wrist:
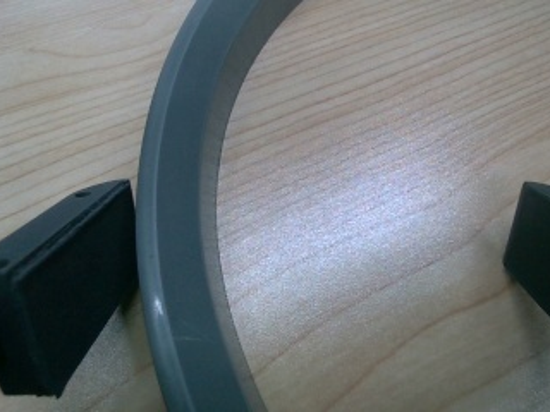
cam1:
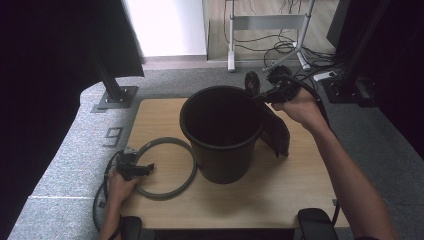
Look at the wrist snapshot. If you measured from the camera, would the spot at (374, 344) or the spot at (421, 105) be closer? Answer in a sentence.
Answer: Comparing how far the spot at (374, 344) and the spot at (421, 105) are from the camera, the nearer is the spot at (374, 344).
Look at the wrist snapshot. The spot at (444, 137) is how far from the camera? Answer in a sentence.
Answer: The depth of the spot at (444, 137) is 4.2in.
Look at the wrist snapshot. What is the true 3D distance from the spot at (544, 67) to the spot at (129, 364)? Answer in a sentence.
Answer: The Euclidean distance from the spot at (544, 67) to the spot at (129, 364) measures 5.9in.
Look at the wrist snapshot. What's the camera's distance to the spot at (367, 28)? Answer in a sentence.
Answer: The picture puts the spot at (367, 28) at a depth of 4.9in.
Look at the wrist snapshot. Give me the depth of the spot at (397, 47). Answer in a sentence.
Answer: Relative to the camera, the spot at (397, 47) sits at a depth of 4.8in.
